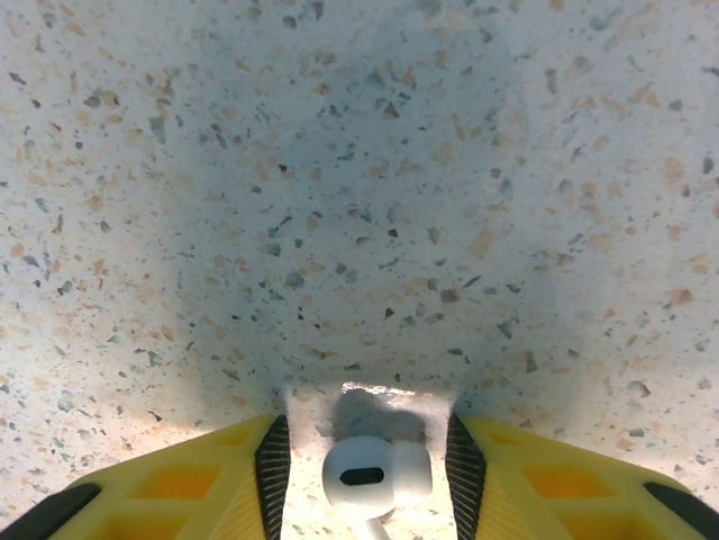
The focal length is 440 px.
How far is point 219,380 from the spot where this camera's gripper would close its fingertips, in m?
0.03

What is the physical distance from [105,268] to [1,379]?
0.04 metres

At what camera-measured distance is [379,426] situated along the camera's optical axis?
0.09 metres

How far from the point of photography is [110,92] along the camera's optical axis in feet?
0.25

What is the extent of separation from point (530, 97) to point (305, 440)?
0.08 meters

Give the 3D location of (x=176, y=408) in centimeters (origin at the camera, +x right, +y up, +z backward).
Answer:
(-4.1, -3.0, -9.7)

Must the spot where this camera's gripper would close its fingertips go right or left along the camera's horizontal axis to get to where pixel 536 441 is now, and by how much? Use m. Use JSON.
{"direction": "right", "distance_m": 0.029}

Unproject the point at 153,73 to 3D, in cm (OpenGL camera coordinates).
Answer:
(-3.5, 3.4, -7.3)

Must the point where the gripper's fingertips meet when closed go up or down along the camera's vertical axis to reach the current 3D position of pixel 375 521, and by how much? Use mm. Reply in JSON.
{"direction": "down", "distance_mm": 21}

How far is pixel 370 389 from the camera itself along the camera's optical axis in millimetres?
90

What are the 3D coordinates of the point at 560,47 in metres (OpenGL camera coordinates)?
(0.030, 0.035, -0.066)

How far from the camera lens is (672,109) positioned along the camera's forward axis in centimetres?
6.8

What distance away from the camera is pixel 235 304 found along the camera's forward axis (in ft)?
0.28

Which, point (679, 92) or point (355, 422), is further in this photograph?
point (355, 422)

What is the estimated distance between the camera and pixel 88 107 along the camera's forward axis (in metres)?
0.08

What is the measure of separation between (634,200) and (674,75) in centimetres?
1.9

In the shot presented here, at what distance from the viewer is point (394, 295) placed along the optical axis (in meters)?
0.08

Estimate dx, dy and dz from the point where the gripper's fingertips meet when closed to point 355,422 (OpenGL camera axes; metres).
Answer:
(-0.003, 0.003, 0.000)

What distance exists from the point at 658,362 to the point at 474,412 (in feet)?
0.12

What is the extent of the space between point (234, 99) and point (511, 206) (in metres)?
0.05

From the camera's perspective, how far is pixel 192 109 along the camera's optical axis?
75mm

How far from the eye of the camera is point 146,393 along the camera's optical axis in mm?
96

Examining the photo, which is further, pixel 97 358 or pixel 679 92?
pixel 97 358

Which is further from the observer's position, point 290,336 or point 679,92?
point 290,336

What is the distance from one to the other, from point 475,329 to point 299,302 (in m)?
0.03
